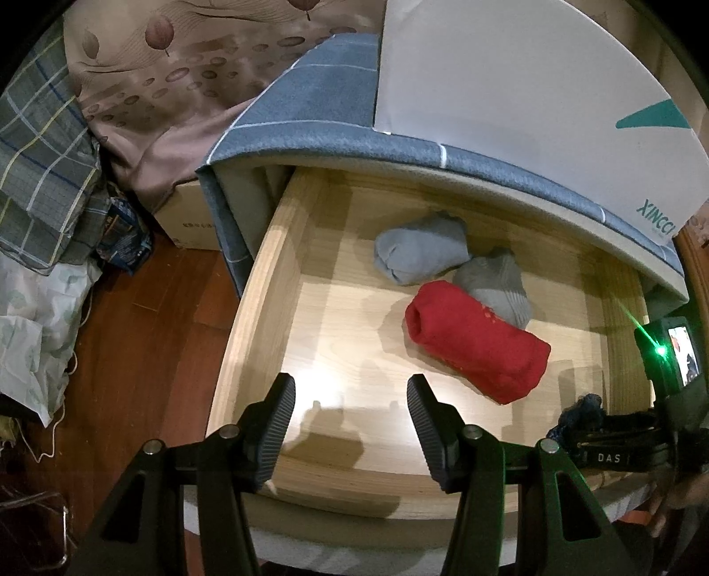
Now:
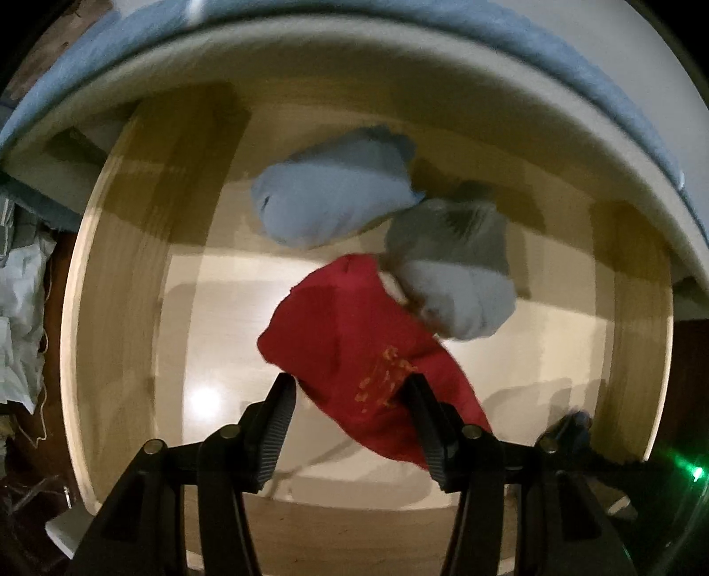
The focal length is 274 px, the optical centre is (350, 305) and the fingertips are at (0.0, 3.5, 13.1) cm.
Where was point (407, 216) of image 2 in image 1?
[467, 266]
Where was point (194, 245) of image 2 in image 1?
[323, 276]
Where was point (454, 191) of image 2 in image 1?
[490, 252]
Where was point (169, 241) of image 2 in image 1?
[301, 272]
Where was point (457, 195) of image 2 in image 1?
[492, 254]
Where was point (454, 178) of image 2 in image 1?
[487, 246]
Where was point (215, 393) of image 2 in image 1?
[336, 379]
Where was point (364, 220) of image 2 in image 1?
[444, 267]
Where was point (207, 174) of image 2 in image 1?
[325, 227]
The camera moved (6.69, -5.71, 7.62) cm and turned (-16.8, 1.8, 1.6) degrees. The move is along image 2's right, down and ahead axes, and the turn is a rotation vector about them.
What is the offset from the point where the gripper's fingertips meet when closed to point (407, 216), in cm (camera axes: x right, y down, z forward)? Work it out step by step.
In image 1: (467, 266)
Lens distortion: too large to triangulate
Depth by eye: about 14.0 cm
Right of the camera: about 3.1 cm
Down from the camera: about -4.8 cm
From the fingertips = (right, down, depth) - fingertips = (3.1, -4.8, 14.0) - (0.0, 3.5, 13.1) = (3.1, -8.3, 0.9) cm
If I closed now, would that point be between the fingertips? no
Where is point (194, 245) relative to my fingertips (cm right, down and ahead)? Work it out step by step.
In image 1: (323, 276)
Lens distortion: too large to triangulate
Depth by eye: about 15.3 cm
Right of the camera: about -10.1 cm
Down from the camera: about -3.8 cm
From the fingertips = (right, down, depth) - fingertips = (-10.1, -3.8, 15.3) - (0.0, 3.5, 13.1) = (-10.1, -7.3, 2.2) cm
If I closed now, would that point be between the fingertips? no
